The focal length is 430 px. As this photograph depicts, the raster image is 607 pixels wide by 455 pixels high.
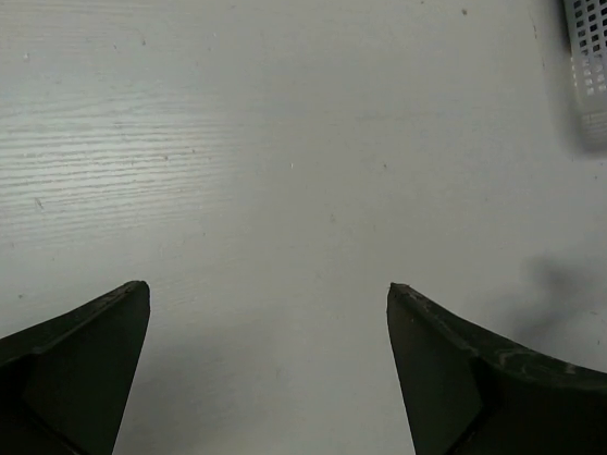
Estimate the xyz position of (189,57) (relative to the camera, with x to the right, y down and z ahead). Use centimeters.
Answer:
(-7.6, -11.3, 28.3)

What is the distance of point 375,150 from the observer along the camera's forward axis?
359mm

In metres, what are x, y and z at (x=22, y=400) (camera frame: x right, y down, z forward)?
(-0.052, 0.032, 0.075)

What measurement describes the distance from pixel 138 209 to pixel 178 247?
0.035m

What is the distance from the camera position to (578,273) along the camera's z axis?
19.72 inches

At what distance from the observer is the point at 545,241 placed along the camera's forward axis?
47.2cm

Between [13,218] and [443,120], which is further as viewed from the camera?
[443,120]

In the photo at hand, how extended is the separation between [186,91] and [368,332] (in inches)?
8.92

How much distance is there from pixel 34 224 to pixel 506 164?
0.420m

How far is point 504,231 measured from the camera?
43.8 centimetres

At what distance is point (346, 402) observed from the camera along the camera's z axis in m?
0.331

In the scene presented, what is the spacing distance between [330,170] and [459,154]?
148mm

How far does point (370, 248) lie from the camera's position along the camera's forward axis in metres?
0.351

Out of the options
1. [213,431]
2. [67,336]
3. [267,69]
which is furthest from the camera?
[267,69]

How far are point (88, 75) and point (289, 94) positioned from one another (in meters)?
0.137

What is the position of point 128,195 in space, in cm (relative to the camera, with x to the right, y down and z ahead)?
(-10.8, -2.0, 25.9)

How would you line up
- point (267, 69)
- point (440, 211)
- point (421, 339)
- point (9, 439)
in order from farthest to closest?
1. point (440, 211)
2. point (267, 69)
3. point (421, 339)
4. point (9, 439)

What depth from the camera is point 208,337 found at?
279 millimetres

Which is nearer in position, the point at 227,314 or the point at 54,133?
the point at 54,133

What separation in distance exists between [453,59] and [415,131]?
90 mm

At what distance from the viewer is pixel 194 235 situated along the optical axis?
27.8 centimetres

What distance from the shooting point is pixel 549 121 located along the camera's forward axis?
0.487 metres

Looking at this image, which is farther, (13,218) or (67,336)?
(13,218)
